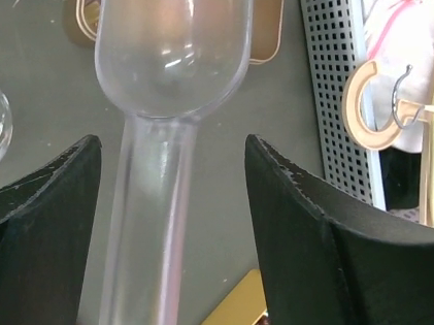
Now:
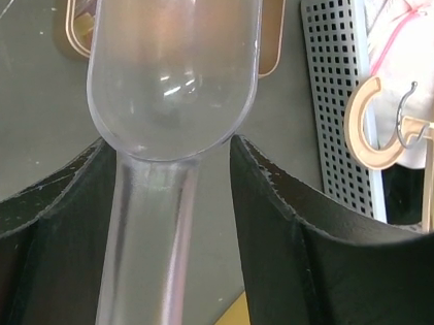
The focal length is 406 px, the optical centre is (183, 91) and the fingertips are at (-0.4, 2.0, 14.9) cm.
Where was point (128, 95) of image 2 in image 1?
[132, 67]
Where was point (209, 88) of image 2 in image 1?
[207, 60]
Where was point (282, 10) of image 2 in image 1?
[282, 0]
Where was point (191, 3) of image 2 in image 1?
out of view
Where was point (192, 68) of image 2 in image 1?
[191, 42]
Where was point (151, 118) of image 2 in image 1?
[153, 87]
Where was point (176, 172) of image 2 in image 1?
[176, 129]
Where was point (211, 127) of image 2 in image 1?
[209, 91]
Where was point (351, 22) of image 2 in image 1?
[347, 9]
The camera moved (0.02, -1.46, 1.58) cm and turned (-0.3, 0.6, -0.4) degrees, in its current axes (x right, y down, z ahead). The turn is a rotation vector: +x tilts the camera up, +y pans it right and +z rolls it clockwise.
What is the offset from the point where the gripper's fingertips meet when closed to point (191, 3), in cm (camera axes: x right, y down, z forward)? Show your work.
Match in image 1: out of view, so can't triangulate
Estimated depth: about 15.2 cm
Right of the camera = (x - centre x) * depth / focal length = (191 - 183) * 15.2 / 406 = 0.3 cm
Down from the camera = (y - centre y) * depth / focal length = (3 - 91) * 15.2 / 406 = -3.3 cm
Offset = (right, down, depth) - fingertips = (0.3, -3.3, 15.2) - (-0.4, 2.0, 14.9) = (0.7, -5.3, 0.3) cm
Would the fingertips close on that exact spot? no
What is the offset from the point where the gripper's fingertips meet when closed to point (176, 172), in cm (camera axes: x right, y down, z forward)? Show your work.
Match in image 1: (176, 129)
Lens distortion: small
With the camera's turn undone = (176, 129) rotated by (0.3, -0.6, 0.4) degrees = (171, 127)
Parallax in y = 127 - 172 = -45 px
Pixels from centre = 127 - 91 = 36 px
Depth = (focal length * move down - pixels from centre * move ahead) / parallax = (406 * (-1.46) - 36 * 1.58) / (-45) = (-592.76 - 56.88) / (-45) = -649.64 / (-45) = 14.4 cm
Right of the camera = (x - centre x) * depth / focal length = (176 - 183) * 14.4 / 406 = -0.2 cm
Down from the camera = (y - centre y) * depth / focal length = (172 - 91) * 14.4 / 406 = 2.9 cm
Offset = (right, down, depth) - fingertips = (-0.2, 2.9, 14.4) - (-0.4, 2.0, 14.9) = (0.2, 0.9, -0.5) cm
Would the fingertips close on that exact spot? yes
